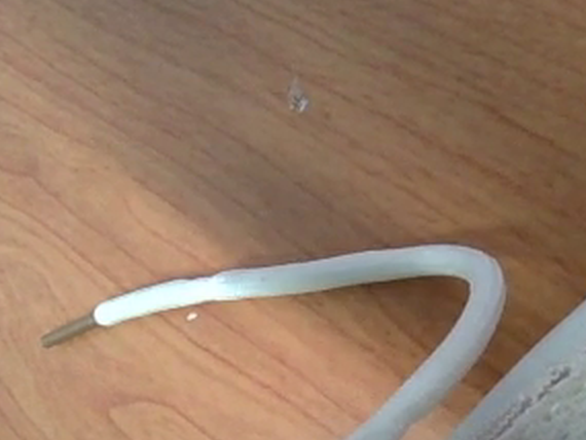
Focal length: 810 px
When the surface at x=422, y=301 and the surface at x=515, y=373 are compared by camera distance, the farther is the surface at x=422, y=301.
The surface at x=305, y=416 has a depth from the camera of 15.2 centimetres.
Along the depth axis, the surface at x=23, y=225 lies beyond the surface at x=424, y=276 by 6.3 centimetres.
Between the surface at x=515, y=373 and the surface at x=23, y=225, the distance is 15.1 centimetres.
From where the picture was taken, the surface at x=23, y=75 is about 21.9 centimetres away.
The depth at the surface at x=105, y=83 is 20.2 centimetres.
